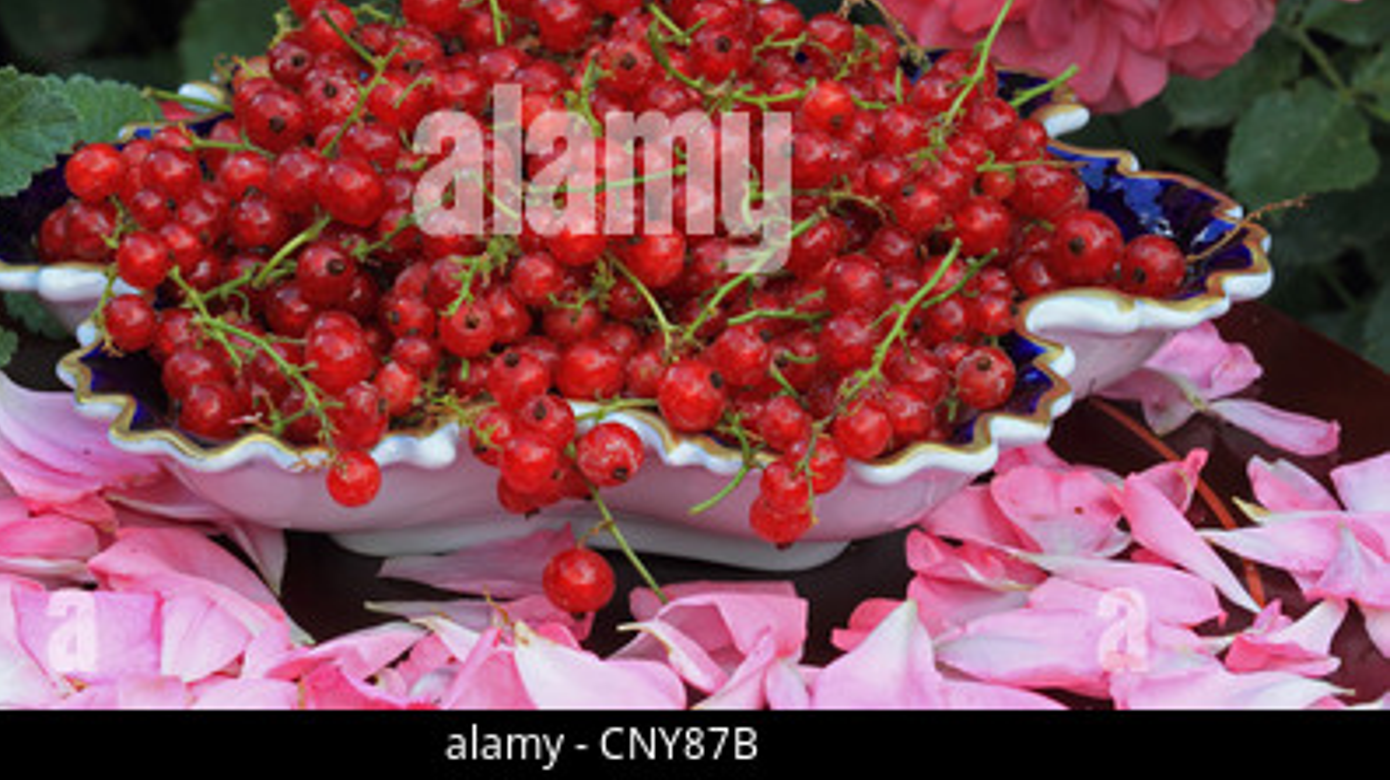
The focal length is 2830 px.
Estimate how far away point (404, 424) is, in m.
0.431
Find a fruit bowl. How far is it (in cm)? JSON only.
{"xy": [589, 302], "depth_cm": 43.6}
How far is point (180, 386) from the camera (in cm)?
42.7
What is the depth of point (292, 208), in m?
0.444
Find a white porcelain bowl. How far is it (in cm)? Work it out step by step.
Location: (673, 459)
Edges: (117, 438), (1262, 292)
Span in the image = √((1262 - 117)² + (438 - 292)²) = 1154 px
True span ≈ 17.8 cm
Distance = focal length · true span / span in the image = 2830 · 17.8 / 1154 = 43.7 cm
